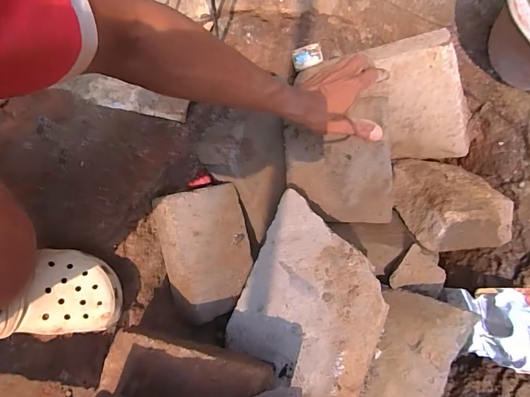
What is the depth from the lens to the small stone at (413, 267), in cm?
52.1
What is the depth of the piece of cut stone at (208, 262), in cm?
57.0
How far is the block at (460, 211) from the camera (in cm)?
54.9
